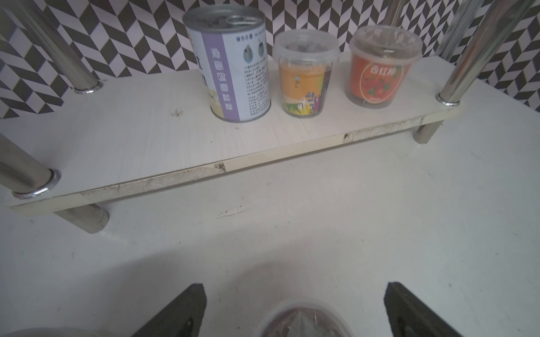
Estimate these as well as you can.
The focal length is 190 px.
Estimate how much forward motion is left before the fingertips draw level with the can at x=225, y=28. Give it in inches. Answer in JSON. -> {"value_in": 5.3}
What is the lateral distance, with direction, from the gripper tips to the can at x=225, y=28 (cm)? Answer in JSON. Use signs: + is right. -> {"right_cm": -5.1}
